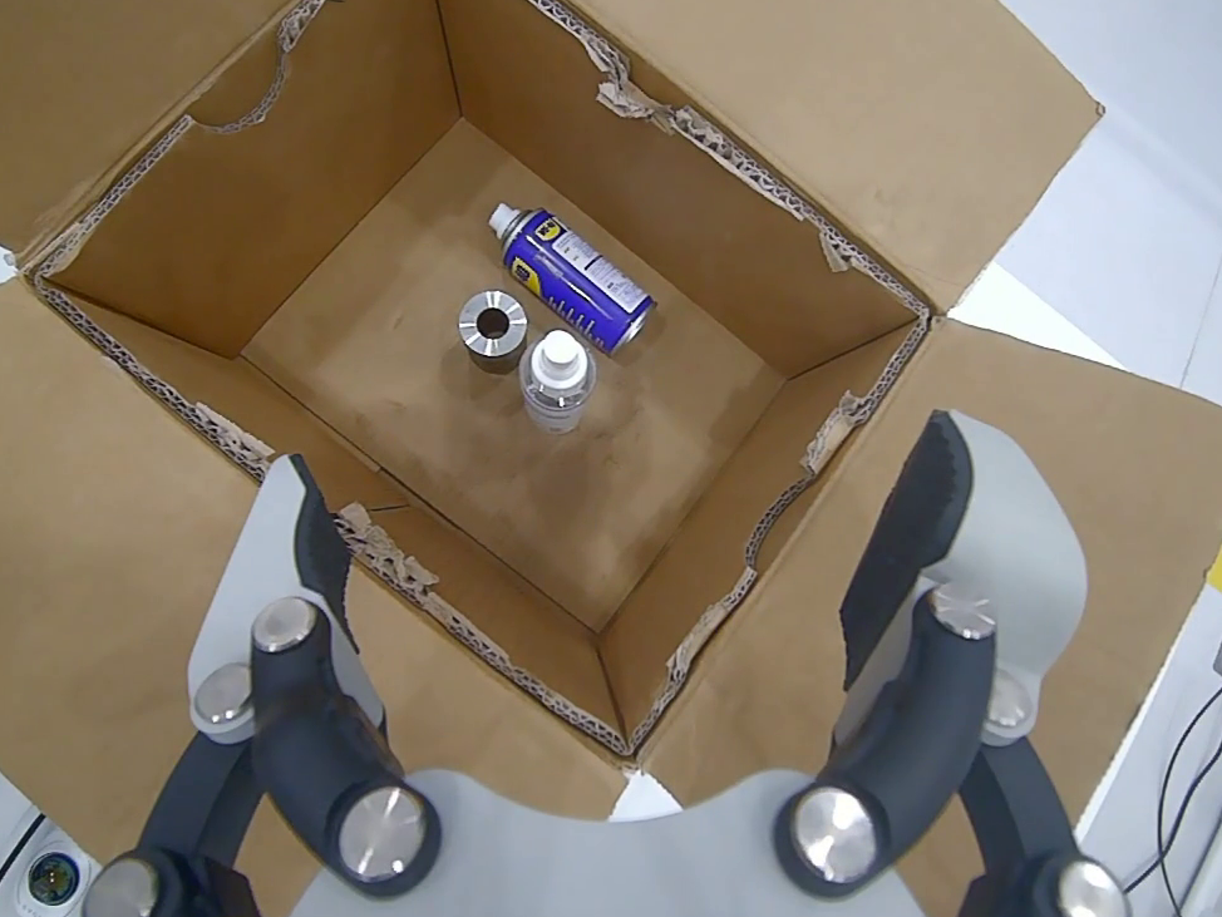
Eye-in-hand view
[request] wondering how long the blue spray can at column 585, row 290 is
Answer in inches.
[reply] 4.6 inches
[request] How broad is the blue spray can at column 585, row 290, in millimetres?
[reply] 44 millimetres
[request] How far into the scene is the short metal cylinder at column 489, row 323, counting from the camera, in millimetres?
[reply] 359 millimetres
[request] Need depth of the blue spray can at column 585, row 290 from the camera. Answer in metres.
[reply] 0.362 metres
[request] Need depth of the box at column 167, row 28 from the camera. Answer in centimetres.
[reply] 22.0 centimetres
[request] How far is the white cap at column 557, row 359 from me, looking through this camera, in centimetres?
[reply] 27.3 centimetres
